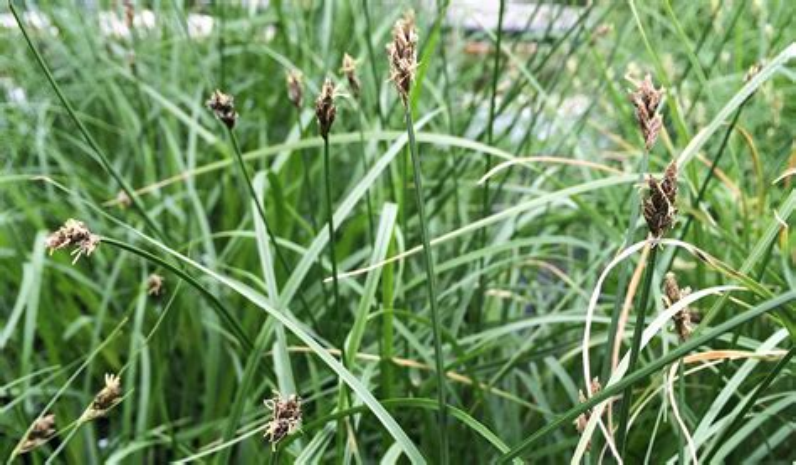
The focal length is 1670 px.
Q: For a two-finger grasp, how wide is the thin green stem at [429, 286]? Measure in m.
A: About 0.002 m
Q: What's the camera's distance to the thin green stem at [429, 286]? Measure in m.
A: About 0.462 m
